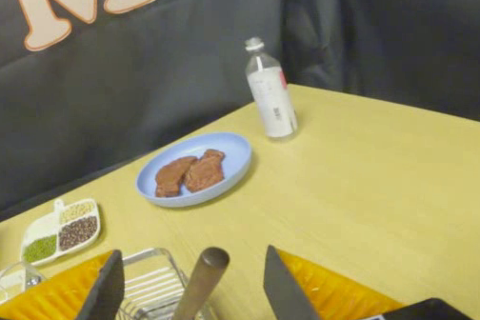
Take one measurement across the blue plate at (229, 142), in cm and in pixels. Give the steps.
Physical span ≈ 20.9 cm
Opposite edges: (137, 189), (252, 151)
Span in pixels = √((252 - 137)² + (189 - 151)²) = 121 px
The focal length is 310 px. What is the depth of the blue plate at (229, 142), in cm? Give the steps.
Distance = focal length × physical span / span in pixels = 310 × 20.9 / 121 = 53.5 cm
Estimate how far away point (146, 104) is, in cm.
81.2
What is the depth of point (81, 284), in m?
0.105
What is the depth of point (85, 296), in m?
0.095
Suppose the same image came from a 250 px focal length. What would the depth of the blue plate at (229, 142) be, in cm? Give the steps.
Distance = focal length × physical span / span in pixels = 250 × 20.9 / 121 = 43.2 cm
